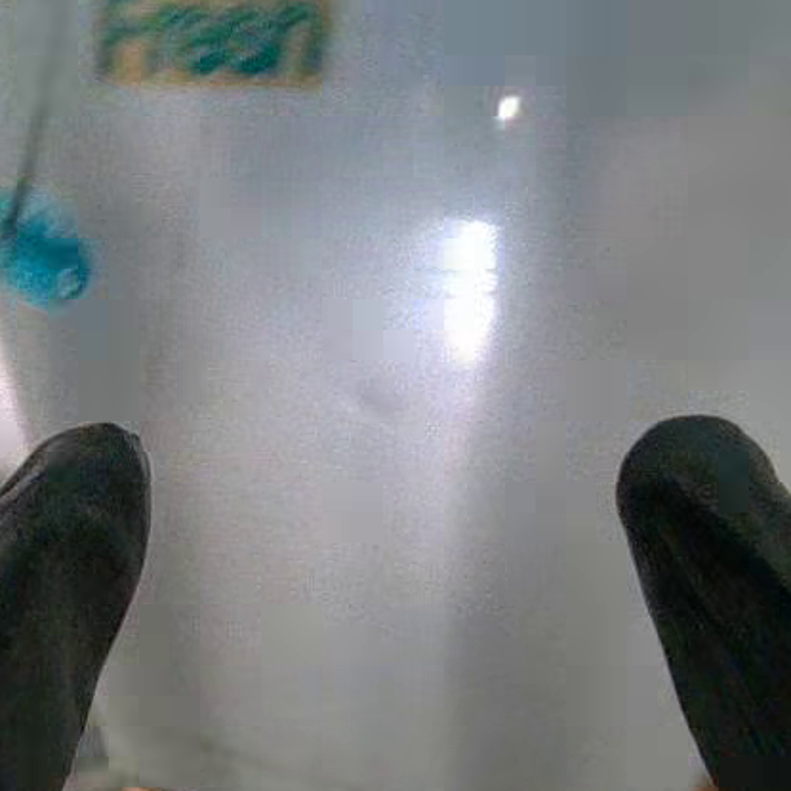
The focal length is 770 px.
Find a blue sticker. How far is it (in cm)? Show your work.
Location: (40, 260)
Edges: (2, 193), (68, 300)
Span in pixels = √((68 − 2)² + (300 − 193)²) = 126 px
Physical span ≈ 6.1 cm
Distance from the camera = focal length × physical span / span in pixels = 770 × 6.1 / 126 = 37.3 cm
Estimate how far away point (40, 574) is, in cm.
7.1
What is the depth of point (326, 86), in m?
0.31
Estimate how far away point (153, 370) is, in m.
0.42
